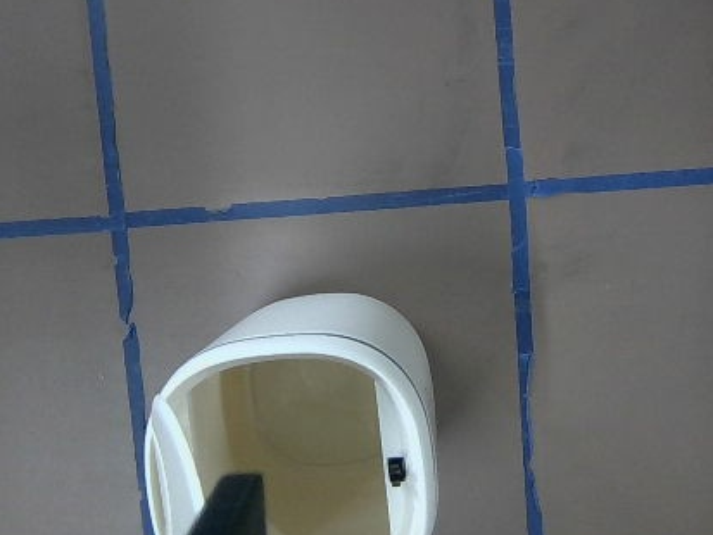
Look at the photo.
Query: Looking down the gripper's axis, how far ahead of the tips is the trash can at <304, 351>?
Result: 20 cm
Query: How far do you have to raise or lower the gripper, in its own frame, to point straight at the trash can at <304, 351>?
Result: Down 3 cm
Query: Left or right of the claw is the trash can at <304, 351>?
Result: Left
